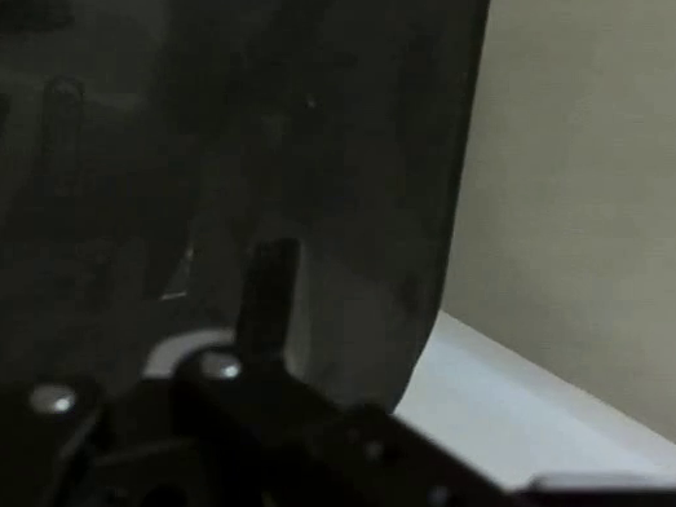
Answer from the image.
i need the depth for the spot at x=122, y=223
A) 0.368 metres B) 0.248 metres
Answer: A
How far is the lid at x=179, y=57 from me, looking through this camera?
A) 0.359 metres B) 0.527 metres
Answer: A
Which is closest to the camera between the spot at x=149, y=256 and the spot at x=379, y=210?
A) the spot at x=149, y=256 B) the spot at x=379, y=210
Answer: A
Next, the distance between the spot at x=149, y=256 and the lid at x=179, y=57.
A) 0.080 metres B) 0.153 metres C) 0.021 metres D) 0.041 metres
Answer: A
